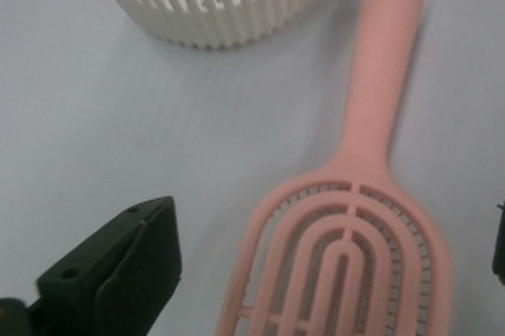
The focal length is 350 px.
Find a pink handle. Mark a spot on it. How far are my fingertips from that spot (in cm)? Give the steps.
Where the fingertips would meet: at (331, 211), depth ≈ 11.4 cm
Pink handle: at (390, 10), depth ≈ 15.4 cm
Forward = object depth − fingertip depth = 15.4 − 11.4 = 4.0 cm
Right of the fingertips ≈ 3.0 cm
Down from the fingertips ≈ -8.6 cm
Distance = √(forward² + right² + down²) = √(4.0² + 3.0² + (-8.6)²) = 9.9 cm
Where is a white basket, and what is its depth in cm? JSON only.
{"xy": [198, 20], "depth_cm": 16.7}
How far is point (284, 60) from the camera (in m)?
0.19
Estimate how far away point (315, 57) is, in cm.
18.7
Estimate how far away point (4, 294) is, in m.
0.16
